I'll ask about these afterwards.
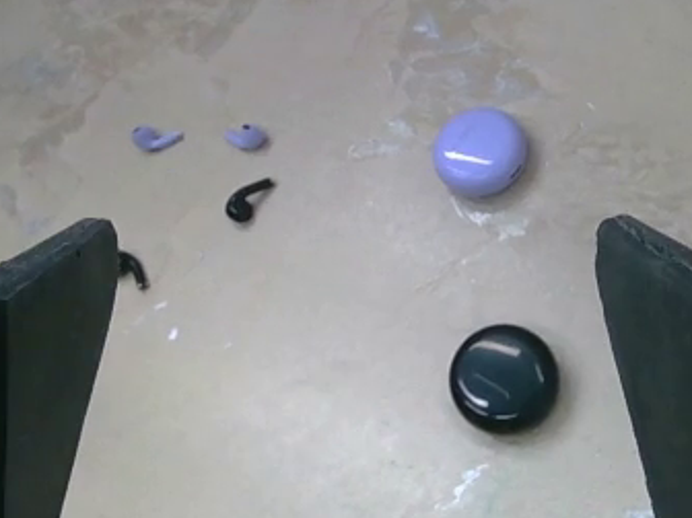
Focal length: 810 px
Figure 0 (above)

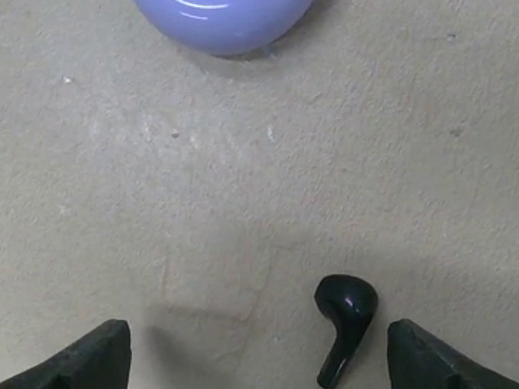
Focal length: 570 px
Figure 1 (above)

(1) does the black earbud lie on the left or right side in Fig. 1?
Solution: Right
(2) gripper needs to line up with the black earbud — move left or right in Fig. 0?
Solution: Left
